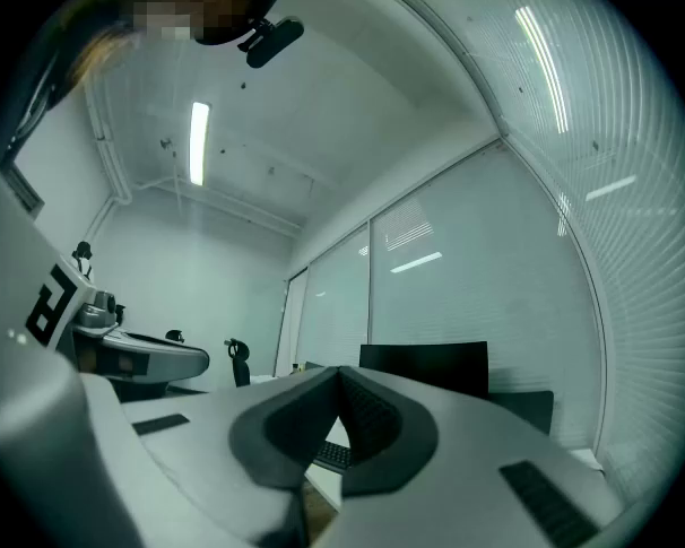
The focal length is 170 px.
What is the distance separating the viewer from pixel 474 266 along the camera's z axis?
2.475ft

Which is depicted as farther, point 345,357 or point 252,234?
point 252,234

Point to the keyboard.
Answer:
[332,454]

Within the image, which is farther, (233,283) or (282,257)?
(282,257)

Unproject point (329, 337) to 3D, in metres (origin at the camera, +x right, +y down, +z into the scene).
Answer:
(-0.125, 0.614, 1.593)

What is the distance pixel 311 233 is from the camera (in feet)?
9.772

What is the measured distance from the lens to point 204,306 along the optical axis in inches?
92.41

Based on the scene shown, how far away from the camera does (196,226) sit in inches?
103.28

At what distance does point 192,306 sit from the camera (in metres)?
2.241

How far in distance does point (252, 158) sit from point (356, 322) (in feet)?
9.788

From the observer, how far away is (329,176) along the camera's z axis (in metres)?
2.581

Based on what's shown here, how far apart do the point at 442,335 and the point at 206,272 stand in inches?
134.05

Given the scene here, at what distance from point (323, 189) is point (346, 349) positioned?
2712mm

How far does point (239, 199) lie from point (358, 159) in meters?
2.453

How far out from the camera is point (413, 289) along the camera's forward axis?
1026 mm

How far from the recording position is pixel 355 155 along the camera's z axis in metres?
2.232

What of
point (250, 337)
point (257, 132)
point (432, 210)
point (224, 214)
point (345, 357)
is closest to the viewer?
point (432, 210)

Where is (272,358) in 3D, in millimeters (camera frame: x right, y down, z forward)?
(-1224, 1494, 2694)
